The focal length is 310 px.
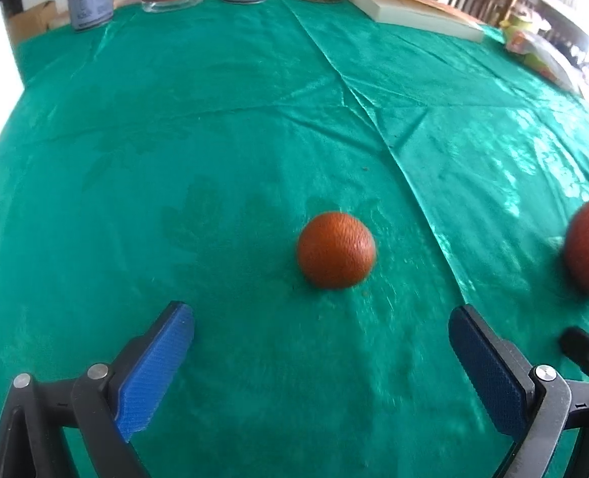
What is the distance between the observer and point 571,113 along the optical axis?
29.3cm

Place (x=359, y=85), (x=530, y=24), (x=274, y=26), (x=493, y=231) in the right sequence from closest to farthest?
(x=493, y=231) < (x=359, y=85) < (x=274, y=26) < (x=530, y=24)

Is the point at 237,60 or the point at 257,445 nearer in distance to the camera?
the point at 257,445

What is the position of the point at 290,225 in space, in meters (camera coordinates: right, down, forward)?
(-0.002, -0.006, 0.146)

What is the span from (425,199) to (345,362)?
10.1 centimetres

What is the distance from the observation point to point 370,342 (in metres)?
0.12

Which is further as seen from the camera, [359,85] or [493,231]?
[359,85]

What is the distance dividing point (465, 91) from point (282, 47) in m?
0.18

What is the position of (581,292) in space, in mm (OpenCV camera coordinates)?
(189, 41, 139)

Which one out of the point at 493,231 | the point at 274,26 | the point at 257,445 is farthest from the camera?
the point at 274,26

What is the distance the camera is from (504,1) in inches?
44.83

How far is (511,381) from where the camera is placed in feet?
0.20

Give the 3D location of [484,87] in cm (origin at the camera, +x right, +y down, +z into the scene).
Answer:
(20.4, -16.1, 26.1)

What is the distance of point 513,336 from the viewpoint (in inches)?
4.86

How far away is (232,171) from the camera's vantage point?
15.9cm

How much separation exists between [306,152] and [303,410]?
13.2 cm

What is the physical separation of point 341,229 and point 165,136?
0.12 m

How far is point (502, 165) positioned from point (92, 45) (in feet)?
1.35

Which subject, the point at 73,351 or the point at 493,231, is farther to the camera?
the point at 493,231

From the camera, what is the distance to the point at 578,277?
13.2 cm

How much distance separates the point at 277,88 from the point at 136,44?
0.560 ft

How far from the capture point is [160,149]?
6.43 inches

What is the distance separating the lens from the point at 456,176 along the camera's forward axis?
17.7 centimetres
